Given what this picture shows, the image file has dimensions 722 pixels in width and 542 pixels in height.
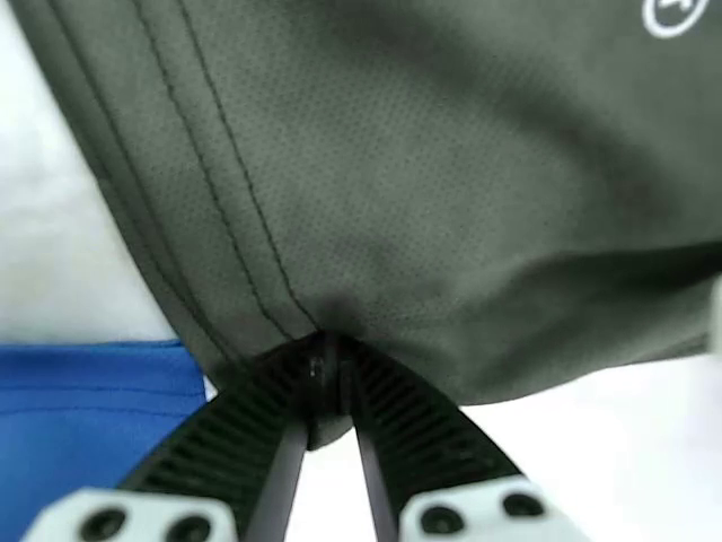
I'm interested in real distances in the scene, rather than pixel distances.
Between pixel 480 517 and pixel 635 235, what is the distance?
7.6 cm

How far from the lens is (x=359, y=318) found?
11.6 centimetres

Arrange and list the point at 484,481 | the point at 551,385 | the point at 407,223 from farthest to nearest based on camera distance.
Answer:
the point at 551,385 > the point at 407,223 > the point at 484,481

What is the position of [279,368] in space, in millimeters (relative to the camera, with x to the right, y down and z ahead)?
(-17, 21, 108)

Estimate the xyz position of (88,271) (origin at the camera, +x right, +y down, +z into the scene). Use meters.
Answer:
(-0.058, 0.000, 0.110)

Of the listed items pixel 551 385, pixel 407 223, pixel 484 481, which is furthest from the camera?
pixel 551 385

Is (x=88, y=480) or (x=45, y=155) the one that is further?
(x=88, y=480)

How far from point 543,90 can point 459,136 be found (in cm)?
1.7

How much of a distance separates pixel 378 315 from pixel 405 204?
2.7 centimetres

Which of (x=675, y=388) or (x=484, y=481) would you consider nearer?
(x=484, y=481)

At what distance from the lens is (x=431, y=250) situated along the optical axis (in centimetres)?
10.7

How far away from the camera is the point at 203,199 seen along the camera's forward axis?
10.1 cm

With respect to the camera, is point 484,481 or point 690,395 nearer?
point 484,481

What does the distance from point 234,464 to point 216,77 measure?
69mm

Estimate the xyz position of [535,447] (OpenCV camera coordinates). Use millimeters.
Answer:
(48, 48, 140)

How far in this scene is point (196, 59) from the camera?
0.306ft

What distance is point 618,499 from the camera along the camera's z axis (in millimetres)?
150

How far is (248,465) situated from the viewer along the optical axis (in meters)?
0.085

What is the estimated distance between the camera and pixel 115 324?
0.115 meters

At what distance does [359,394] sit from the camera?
0.336 ft

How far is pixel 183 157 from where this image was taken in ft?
0.321

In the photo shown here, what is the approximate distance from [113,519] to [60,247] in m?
0.059

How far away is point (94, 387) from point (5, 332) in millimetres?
23
